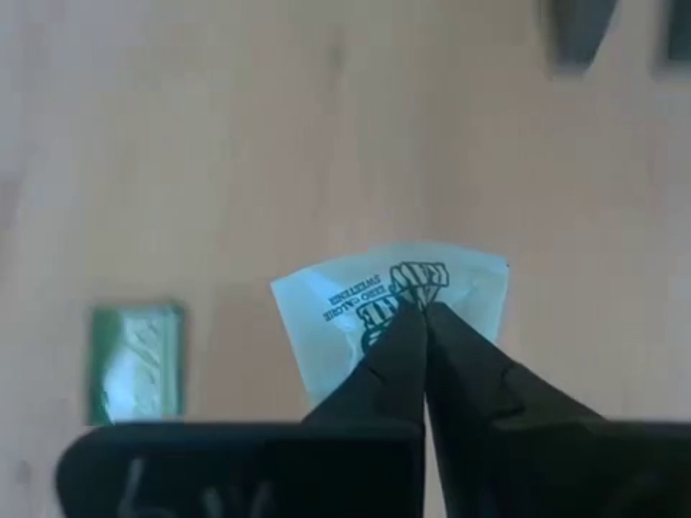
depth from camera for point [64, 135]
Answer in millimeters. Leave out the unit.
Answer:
232
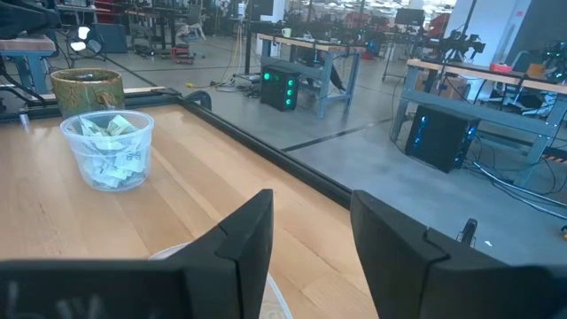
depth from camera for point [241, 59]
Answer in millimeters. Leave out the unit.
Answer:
4830
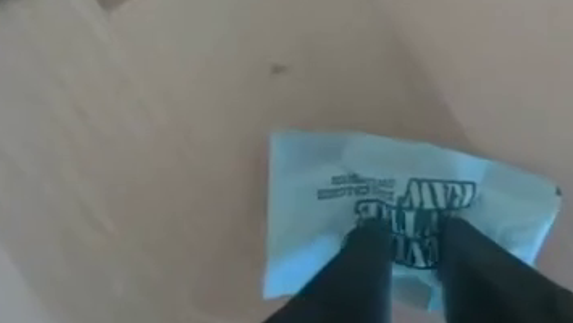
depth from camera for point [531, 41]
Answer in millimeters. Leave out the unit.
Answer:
88
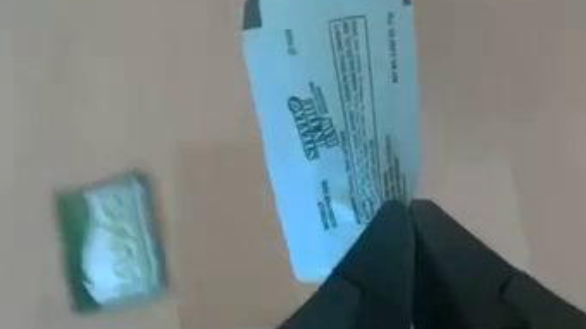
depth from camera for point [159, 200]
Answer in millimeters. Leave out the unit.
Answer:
244
